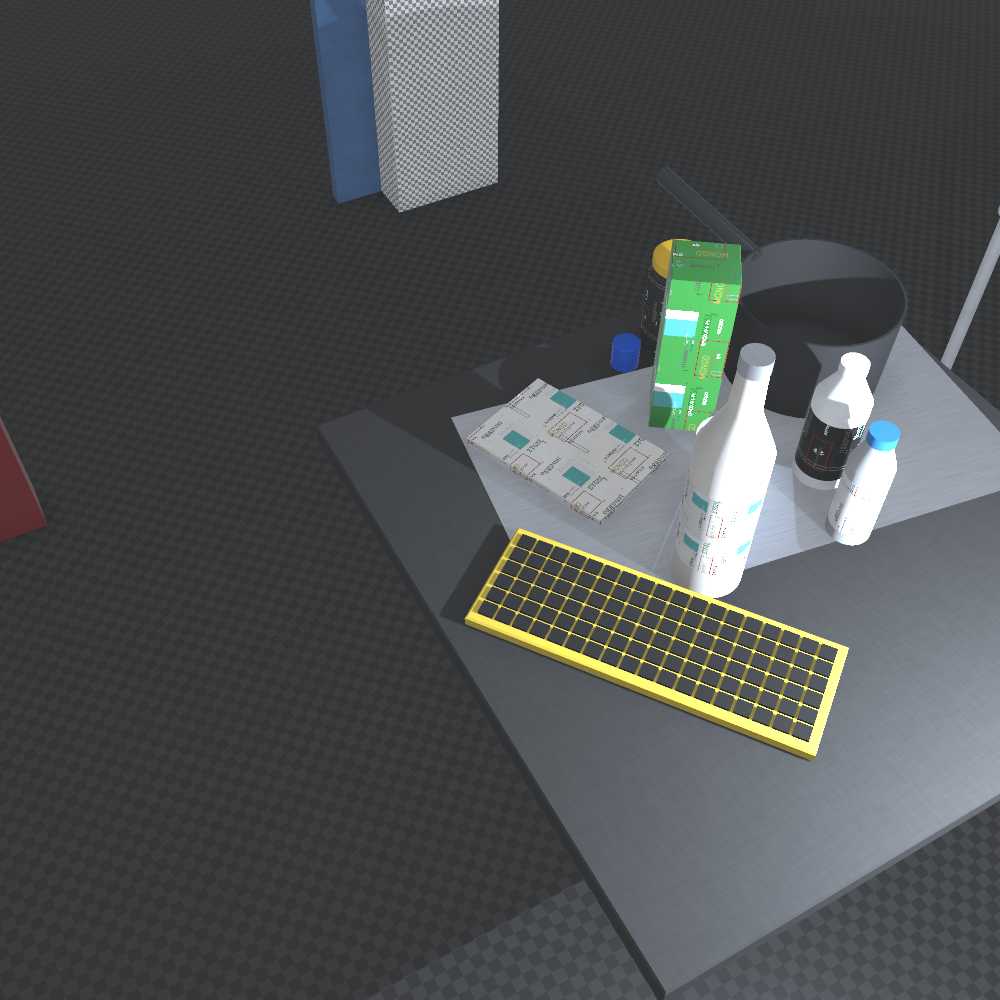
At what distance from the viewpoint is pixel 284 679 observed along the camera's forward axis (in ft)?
6.807

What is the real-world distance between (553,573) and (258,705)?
106.1cm

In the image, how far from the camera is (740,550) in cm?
110.1

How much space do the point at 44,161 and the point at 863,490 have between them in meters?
2.808

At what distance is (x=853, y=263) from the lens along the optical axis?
136.4cm

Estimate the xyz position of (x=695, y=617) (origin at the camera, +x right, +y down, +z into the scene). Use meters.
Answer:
(0.196, 0.118, 1.116)

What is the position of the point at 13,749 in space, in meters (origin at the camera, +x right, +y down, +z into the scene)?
(-0.862, 0.442, 1.976)

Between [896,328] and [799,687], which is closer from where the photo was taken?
[799,687]

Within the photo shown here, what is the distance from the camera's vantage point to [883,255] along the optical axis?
9.611 ft

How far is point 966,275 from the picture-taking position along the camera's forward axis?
287.7 centimetres

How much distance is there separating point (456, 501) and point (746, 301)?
1.538 ft

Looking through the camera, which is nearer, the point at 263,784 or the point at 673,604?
the point at 673,604

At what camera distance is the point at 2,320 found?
273.0cm

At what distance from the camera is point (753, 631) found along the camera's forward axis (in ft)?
3.627

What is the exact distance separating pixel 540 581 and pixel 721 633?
0.188 meters

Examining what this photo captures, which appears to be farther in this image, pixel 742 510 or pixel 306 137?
pixel 306 137

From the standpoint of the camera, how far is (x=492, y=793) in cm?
193.0

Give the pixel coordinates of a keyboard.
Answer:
(662, 641)
